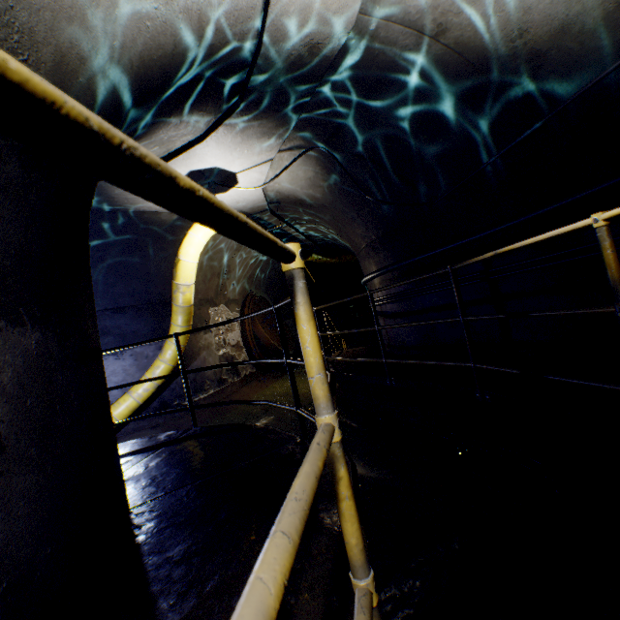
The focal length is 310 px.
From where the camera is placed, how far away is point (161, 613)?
4.11 feet

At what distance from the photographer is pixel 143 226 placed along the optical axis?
6406 mm

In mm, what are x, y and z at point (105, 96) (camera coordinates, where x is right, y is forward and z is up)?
(-1421, 2150, 1482)

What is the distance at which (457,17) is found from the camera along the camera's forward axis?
9.46 ft

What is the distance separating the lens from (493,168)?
12.1 feet

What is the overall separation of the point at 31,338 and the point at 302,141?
4514 mm

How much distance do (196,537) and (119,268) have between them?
646cm

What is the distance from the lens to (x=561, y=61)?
269 cm

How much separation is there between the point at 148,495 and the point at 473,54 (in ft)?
16.2

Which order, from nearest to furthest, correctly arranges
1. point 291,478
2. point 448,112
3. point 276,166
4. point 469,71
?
1. point 291,478
2. point 469,71
3. point 448,112
4. point 276,166

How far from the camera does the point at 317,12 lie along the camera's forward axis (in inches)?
111

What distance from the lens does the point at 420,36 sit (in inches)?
124

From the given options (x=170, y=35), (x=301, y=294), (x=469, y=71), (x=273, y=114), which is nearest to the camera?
(x=301, y=294)

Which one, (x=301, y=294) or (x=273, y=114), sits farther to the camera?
(x=273, y=114)

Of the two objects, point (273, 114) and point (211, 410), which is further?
point (211, 410)

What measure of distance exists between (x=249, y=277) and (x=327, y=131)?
688cm

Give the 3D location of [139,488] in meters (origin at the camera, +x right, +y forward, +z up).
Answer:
(-1.38, 2.50, -1.44)

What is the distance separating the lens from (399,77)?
359cm

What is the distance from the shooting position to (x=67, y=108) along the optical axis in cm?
22

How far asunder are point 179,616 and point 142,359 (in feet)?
22.2

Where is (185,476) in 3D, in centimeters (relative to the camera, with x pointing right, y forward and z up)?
(-102, 255, -136)

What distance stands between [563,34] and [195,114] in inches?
145
